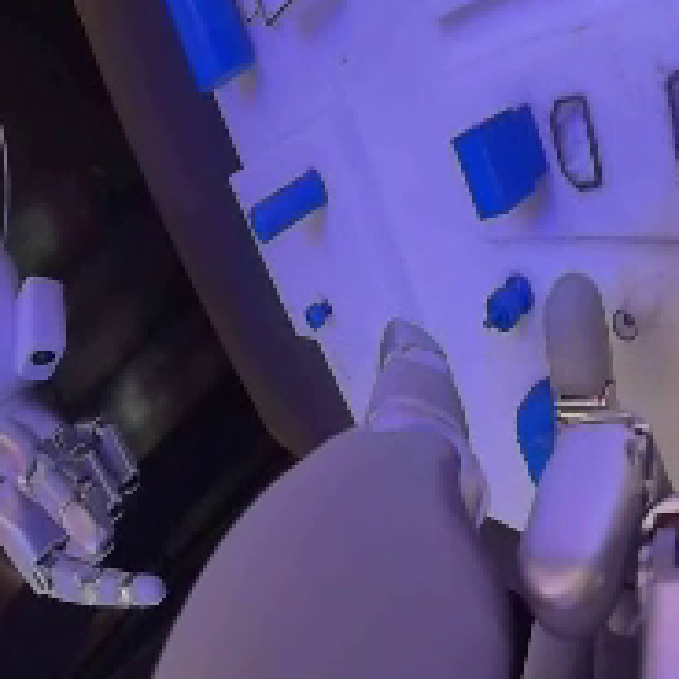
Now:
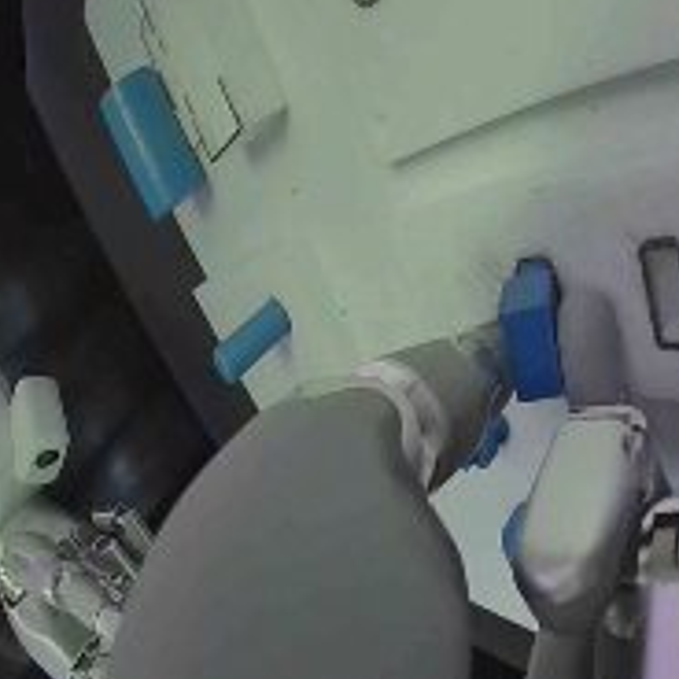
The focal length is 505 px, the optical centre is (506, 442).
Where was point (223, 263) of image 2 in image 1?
[264, 137]
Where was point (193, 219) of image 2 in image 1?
[238, 99]
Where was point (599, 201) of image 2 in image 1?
[633, 36]
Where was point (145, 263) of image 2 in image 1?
[179, 162]
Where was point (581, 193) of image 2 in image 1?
[617, 30]
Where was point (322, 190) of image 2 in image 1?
[371, 55]
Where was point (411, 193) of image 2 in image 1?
[457, 50]
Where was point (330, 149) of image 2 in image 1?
[383, 13]
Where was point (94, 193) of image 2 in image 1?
[132, 94]
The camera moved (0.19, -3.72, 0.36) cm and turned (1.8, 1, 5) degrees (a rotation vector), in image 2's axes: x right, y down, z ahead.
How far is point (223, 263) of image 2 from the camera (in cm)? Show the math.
In image 1: (264, 137)
Lens distortion: too large to triangulate
Estimated depth ≈ 26.1 cm
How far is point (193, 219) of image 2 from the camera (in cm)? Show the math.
In image 1: (238, 99)
Lens distortion: too large to triangulate
Estimated depth ≈ 25.4 cm
